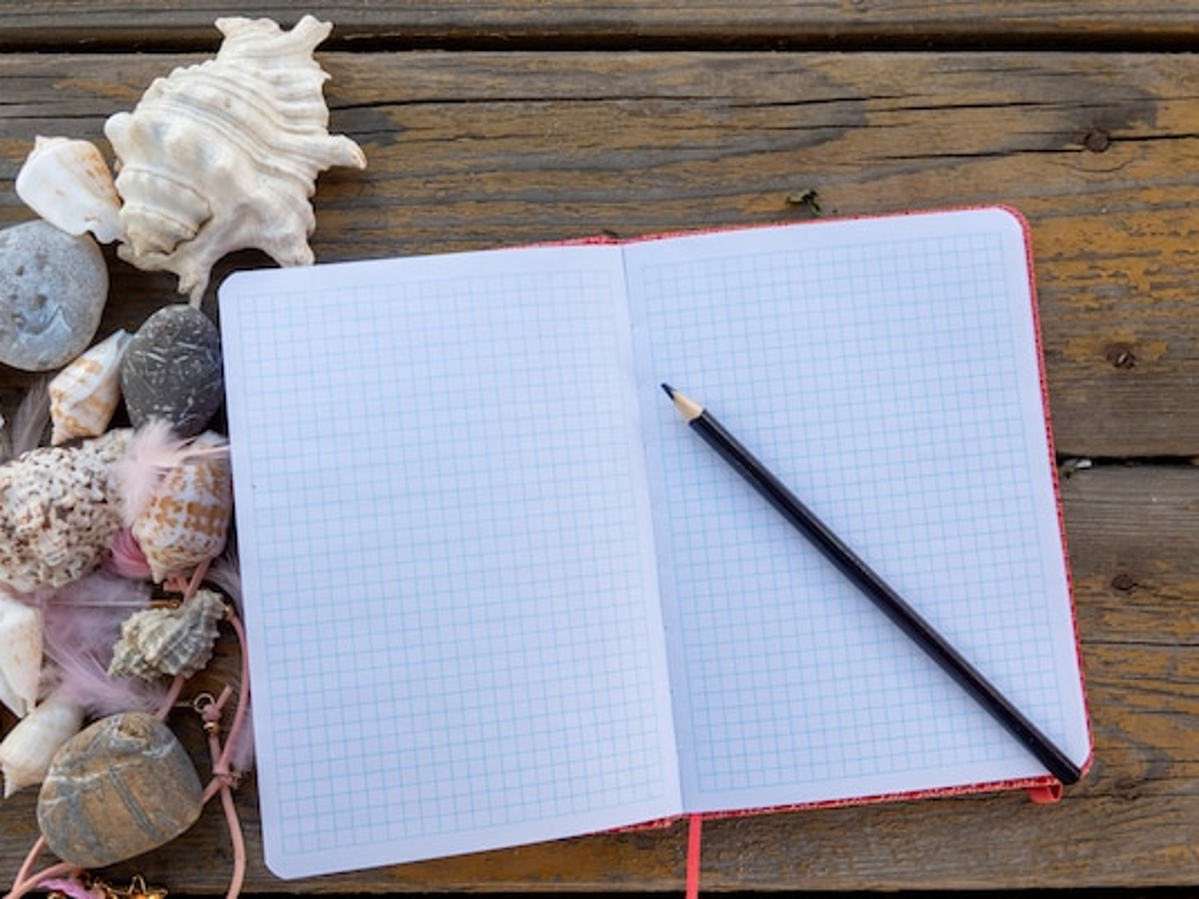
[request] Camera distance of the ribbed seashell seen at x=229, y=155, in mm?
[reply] 446mm
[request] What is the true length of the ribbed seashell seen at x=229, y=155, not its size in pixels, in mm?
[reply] 93mm
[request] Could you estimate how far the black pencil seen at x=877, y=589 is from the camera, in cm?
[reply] 45.3cm
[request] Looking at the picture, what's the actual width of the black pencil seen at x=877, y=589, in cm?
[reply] 0.7cm
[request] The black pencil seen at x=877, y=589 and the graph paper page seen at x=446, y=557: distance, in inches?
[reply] 5.3in
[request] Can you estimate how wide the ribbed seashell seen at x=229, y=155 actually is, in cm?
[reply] 6.6cm
